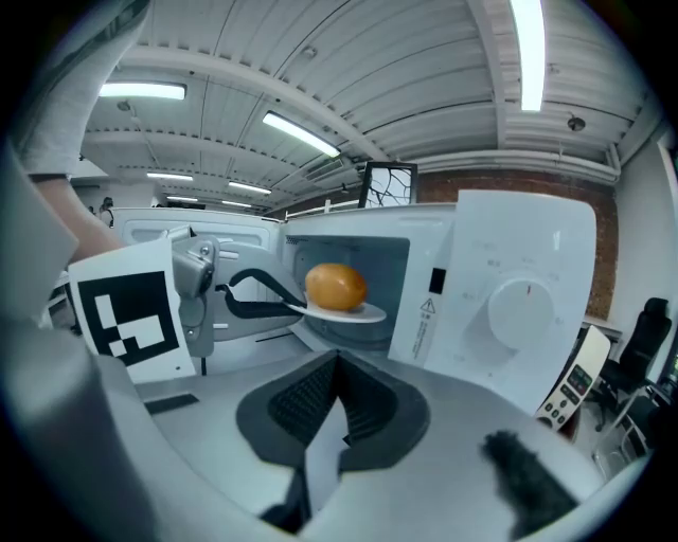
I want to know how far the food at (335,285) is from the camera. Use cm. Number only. 18.8
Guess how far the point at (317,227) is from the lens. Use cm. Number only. 25.3
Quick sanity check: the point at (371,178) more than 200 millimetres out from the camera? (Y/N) Y
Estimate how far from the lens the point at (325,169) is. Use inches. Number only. 107.2
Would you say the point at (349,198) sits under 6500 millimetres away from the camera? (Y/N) Y
